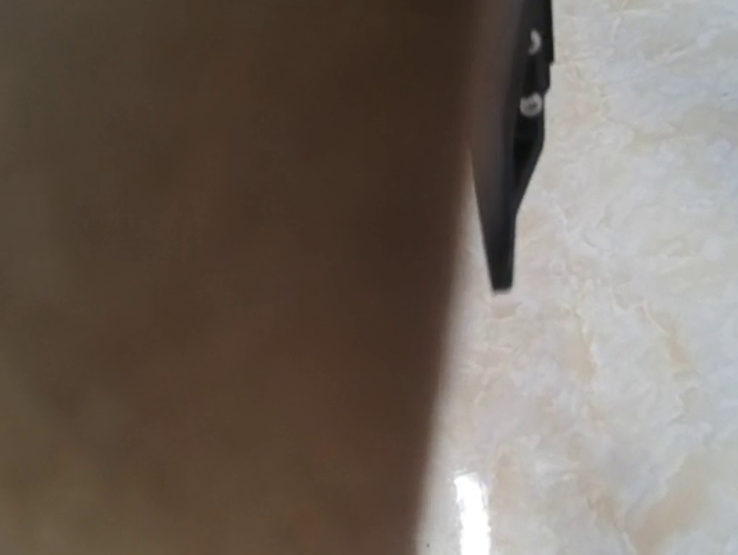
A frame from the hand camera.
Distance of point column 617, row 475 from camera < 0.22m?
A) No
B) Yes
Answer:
A) No
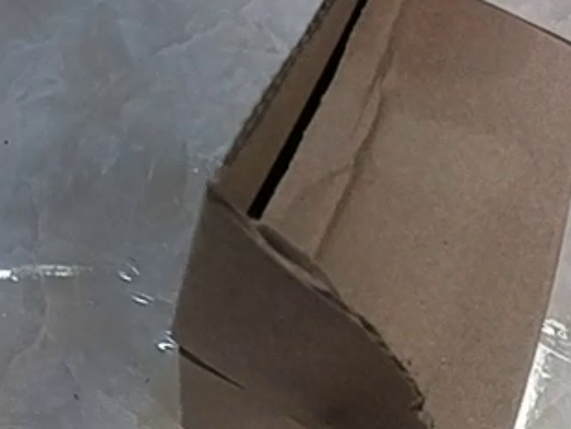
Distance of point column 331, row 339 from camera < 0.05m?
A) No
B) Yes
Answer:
A) No
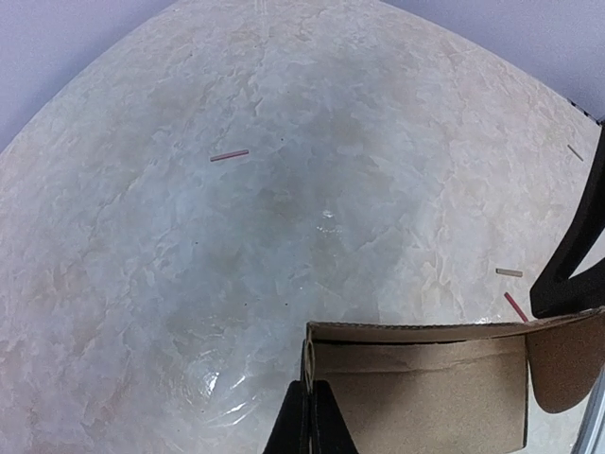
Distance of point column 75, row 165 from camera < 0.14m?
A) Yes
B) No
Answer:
B) No
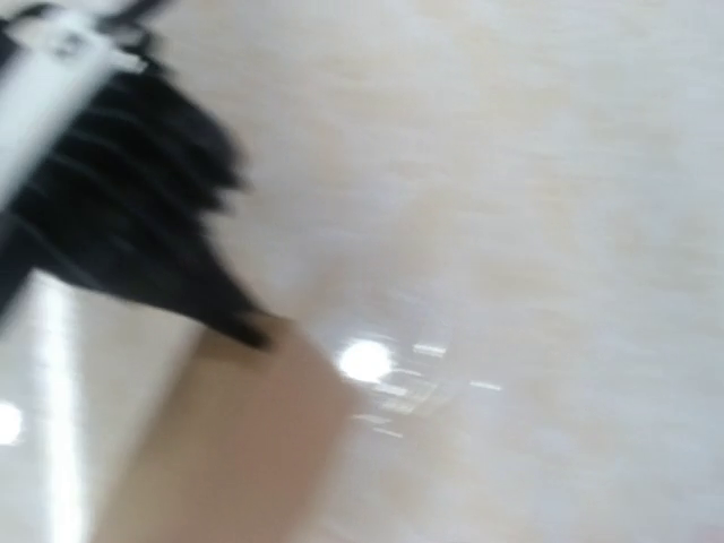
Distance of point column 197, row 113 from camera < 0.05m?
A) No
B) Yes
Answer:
A) No
